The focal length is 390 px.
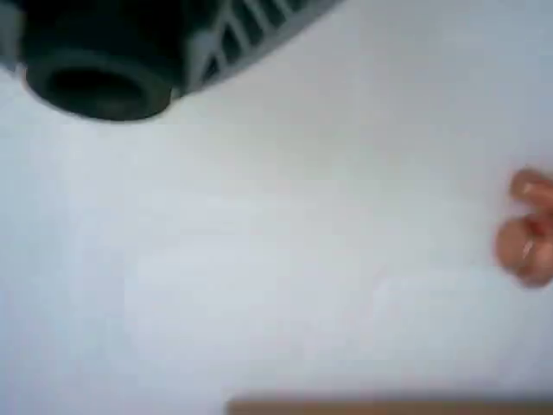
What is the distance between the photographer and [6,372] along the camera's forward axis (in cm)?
15.7

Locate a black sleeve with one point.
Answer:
(96, 82)

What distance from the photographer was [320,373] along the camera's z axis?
167 millimetres

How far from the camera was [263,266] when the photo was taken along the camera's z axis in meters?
0.159

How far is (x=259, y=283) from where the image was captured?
0.159m
